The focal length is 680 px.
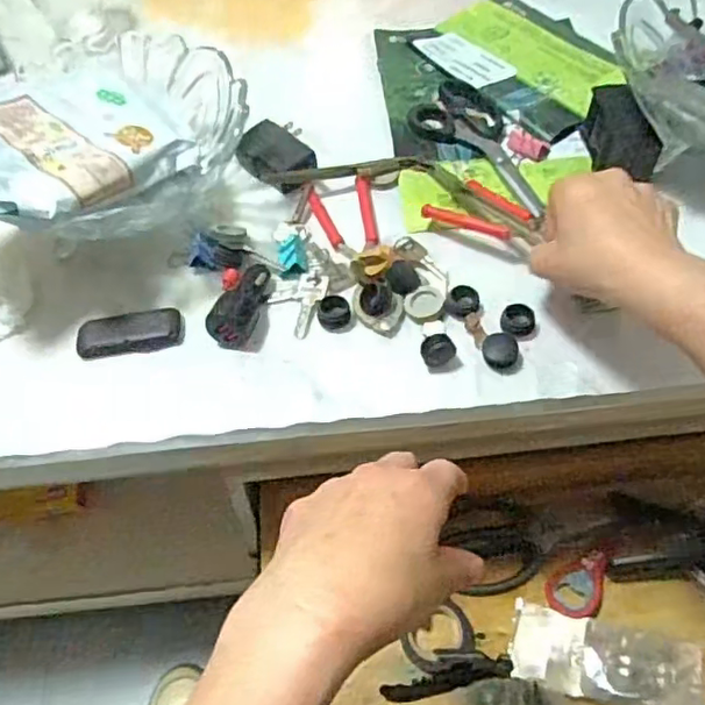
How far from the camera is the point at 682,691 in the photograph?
57.3 cm

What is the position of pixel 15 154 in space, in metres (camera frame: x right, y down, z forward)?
(-0.228, -0.134, 0.458)

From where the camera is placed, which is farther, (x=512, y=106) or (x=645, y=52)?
(x=512, y=106)

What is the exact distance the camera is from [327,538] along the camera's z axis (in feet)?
0.93

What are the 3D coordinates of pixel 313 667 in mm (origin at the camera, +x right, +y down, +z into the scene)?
(-14, 113, 243)

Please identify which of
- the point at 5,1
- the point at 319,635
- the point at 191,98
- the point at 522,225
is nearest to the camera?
the point at 319,635

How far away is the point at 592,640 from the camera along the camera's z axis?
0.61 m

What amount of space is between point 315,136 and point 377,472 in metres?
0.43

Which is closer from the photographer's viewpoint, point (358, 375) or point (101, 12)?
point (358, 375)

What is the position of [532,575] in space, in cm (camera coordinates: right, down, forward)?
(17.6, 21.8, 66.4)

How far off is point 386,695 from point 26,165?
20.42 inches

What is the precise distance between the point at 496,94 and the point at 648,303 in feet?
1.14

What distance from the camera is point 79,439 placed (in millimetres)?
463

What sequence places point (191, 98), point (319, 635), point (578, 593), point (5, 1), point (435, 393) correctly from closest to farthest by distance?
point (319, 635)
point (435, 393)
point (191, 98)
point (578, 593)
point (5, 1)

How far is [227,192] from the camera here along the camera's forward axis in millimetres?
591

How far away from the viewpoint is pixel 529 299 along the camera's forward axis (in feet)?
1.65

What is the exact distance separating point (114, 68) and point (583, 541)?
0.61 meters

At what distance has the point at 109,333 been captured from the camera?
50.0 centimetres

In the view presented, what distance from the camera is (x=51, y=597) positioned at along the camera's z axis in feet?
2.60

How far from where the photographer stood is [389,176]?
1.918 ft

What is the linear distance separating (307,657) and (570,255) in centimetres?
28.6

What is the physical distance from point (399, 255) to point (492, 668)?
1.227 feet

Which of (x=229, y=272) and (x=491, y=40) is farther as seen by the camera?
(x=491, y=40)
